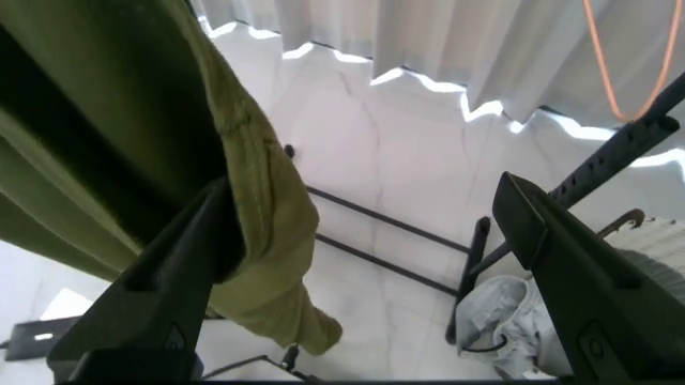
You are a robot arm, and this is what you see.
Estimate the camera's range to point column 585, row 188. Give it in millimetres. 522 millimetres
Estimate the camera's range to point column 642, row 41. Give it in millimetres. 939 millimetres
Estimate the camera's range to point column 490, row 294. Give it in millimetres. 582 millimetres
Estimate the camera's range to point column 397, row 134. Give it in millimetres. 1293 millimetres
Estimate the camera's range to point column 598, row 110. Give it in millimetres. 1171 millimetres
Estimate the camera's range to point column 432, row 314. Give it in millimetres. 1006 millimetres
